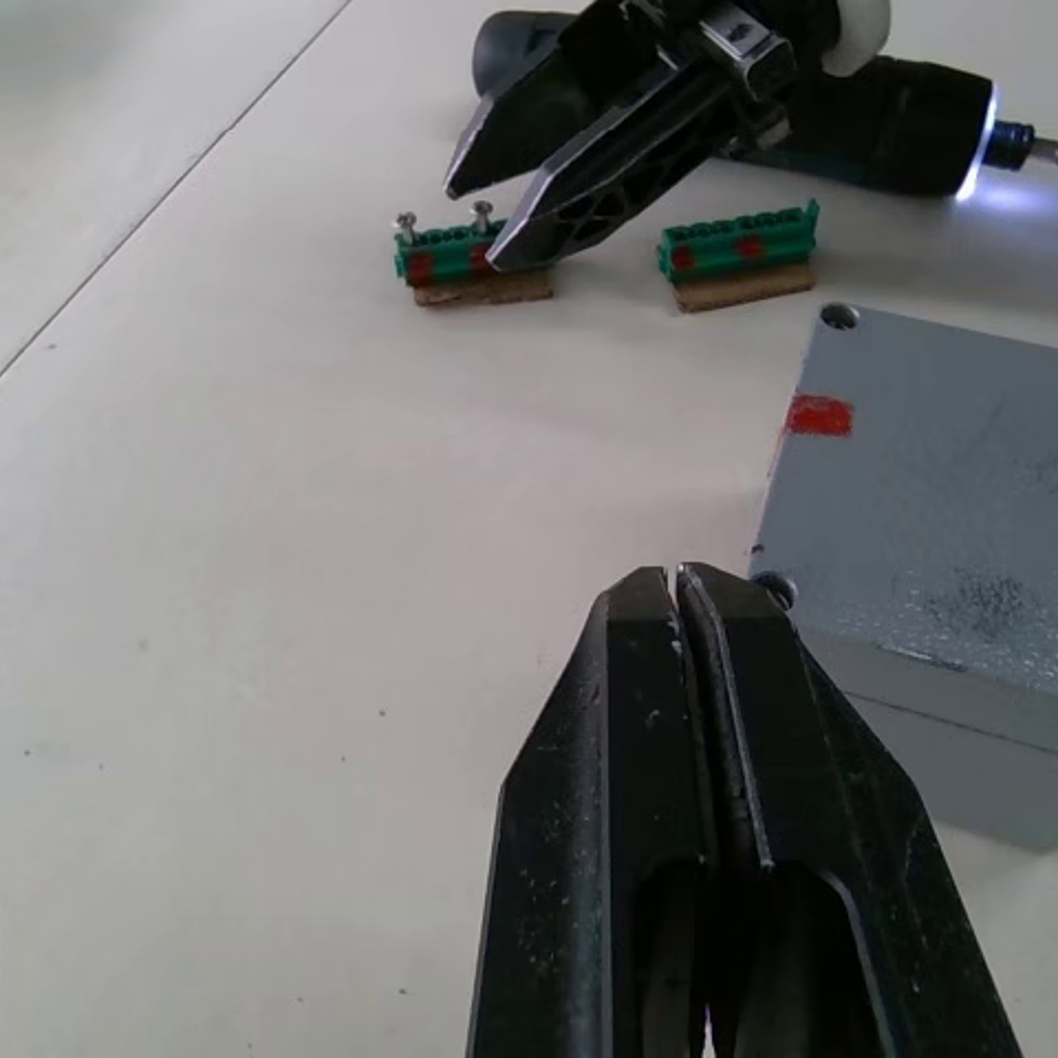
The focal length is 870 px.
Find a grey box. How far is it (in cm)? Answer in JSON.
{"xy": [988, 519], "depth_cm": 14.1}
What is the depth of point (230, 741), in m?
0.18
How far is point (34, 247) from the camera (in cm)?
28.3
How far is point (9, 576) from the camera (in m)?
0.21
